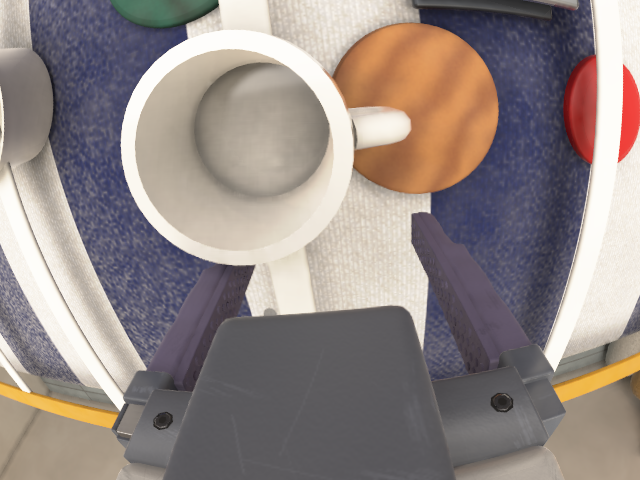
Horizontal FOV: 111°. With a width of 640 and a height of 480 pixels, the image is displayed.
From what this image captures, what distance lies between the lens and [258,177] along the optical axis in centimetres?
15.8

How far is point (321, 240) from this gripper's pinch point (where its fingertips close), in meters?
0.065

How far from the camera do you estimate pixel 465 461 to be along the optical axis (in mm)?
42

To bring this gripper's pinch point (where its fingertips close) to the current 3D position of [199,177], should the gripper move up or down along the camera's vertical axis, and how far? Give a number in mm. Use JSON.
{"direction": "up", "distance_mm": 27}

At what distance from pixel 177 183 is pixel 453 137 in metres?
0.156

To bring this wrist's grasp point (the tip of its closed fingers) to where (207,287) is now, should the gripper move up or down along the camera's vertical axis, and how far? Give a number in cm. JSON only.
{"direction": "down", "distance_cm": 2.0}

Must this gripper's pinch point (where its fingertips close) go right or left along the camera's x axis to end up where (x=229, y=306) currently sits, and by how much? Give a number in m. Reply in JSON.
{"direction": "left", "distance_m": 0.041}

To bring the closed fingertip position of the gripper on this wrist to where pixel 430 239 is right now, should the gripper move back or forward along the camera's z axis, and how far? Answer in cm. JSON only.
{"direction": "back", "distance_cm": 3.5}

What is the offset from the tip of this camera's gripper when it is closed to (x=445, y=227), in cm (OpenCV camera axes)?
(8.4, -0.7, 5.8)

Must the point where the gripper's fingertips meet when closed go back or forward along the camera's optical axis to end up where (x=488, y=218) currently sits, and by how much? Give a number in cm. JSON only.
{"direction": "forward", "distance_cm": 5.3}

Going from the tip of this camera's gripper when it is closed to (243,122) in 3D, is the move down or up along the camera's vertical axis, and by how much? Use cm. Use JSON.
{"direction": "up", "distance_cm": 5.3}

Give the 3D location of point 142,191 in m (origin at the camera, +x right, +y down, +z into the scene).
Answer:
(-0.063, -0.017, 0.105)

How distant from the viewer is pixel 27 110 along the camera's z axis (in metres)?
0.155

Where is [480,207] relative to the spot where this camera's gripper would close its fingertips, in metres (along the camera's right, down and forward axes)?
(0.109, -0.021, 0.050)

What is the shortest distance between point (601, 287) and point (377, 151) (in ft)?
0.924

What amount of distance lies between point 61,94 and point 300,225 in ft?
0.756

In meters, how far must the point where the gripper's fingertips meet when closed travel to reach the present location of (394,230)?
0.075

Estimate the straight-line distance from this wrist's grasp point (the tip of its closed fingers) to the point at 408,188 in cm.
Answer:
6.4

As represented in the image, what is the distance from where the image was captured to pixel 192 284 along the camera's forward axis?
254 mm

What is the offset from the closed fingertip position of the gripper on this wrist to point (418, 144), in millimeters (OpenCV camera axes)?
(52, -55, 17)
